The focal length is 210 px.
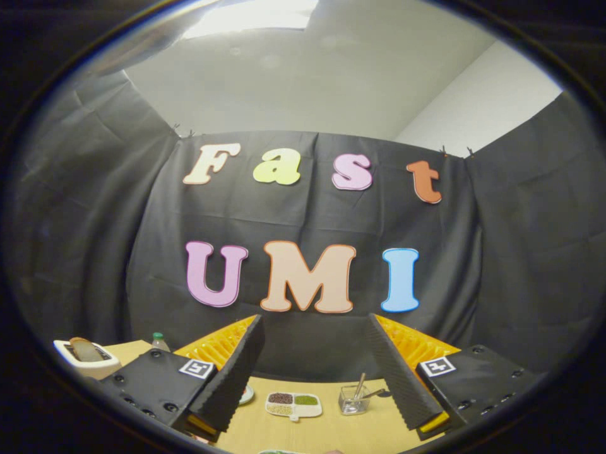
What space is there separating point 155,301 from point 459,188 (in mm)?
1591

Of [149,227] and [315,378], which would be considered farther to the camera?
[149,227]

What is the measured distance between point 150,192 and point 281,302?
1.001 meters

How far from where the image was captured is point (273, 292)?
0.701 m

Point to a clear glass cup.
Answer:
[352, 403]

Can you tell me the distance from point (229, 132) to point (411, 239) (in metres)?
1.202

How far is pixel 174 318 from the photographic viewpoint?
2.297 feet

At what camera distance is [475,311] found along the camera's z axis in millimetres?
559

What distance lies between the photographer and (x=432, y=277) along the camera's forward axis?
64.2 centimetres

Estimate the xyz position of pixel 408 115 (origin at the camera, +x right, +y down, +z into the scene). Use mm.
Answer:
(1001, -1290, 1568)

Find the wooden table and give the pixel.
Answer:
(315, 429)

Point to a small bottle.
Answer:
(159,341)

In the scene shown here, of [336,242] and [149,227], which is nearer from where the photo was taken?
[336,242]

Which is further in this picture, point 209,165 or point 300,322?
point 209,165

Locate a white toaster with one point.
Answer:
(102,363)

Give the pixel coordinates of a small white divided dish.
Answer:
(293, 403)

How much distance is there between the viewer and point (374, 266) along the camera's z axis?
70.2 cm

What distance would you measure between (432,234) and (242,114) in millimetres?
1965

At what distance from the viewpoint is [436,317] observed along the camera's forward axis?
1.884ft

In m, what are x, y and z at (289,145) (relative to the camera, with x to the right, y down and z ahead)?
(-0.075, -0.469, 0.971)

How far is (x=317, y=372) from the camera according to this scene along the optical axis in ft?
1.951

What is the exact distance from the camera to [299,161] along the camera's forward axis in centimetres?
91.4

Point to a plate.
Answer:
(246,396)
